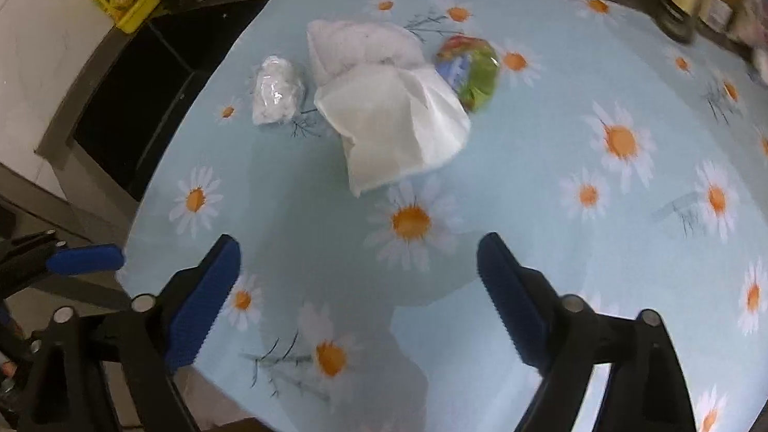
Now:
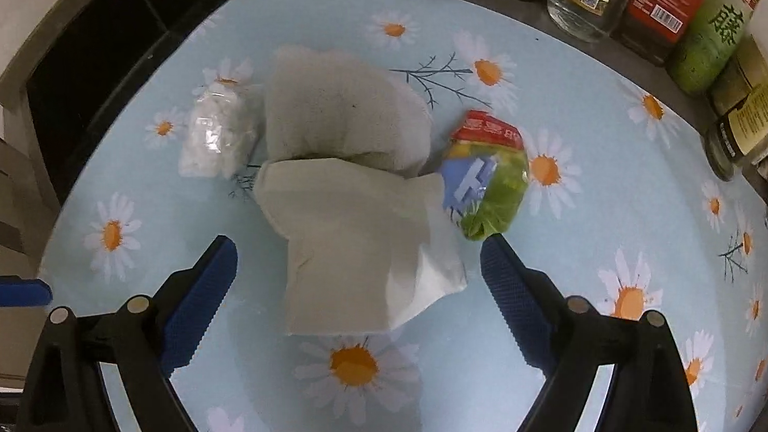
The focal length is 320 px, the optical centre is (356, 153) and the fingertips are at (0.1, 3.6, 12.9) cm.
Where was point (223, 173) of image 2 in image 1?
[286, 116]
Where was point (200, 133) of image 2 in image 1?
[265, 87]
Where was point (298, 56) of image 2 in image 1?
[325, 24]
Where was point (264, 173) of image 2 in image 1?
[320, 92]
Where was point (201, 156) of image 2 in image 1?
[268, 105]
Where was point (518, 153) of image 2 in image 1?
[487, 49]
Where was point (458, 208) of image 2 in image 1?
[453, 88]
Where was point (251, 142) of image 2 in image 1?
[302, 94]
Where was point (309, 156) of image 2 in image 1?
[347, 69]
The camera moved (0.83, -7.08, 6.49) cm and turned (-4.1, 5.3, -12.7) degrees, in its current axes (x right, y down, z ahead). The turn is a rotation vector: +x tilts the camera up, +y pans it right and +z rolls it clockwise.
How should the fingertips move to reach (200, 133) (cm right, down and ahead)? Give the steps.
In image 1: (265, 87)
Lens distortion: small
Without the rotation = (265, 87) rotated by (4.1, -5.3, 12.7) degrees = (251, 38)
Shift in y = 38 - 133 = -95 px
Pixels from centre = 38 - 153 = -115 px
Depth = (focal length * move down - pixels from centre * move ahead) / shift = (320 * (-7.08) - (-115) * 6.49) / (-95) = (-2265.6 - (-746.35)) / (-95) = -1519.25 / (-95) = 16.0 cm
Right of the camera: about -8.5 cm
Down from the camera: about -1.1 cm
Offset = (right, down, depth) - fingertips = (-8.5, -1.1, 16.0) - (0.1, 3.6, 12.9) = (-8.6, -4.7, 3.1) cm
Would the fingertips close on that exact spot? no
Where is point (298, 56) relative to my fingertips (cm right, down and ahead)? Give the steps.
In image 1: (325, 24)
Lens distortion: too large to triangulate
Depth by eye: about 14.9 cm
Right of the camera: about -2.8 cm
Down from the camera: about -4.8 cm
Offset = (right, down, depth) - fingertips = (-2.8, -4.8, 14.9) - (0.1, 3.6, 12.9) = (-2.9, -8.4, 2.0) cm
Would the fingertips close on that exact spot? no
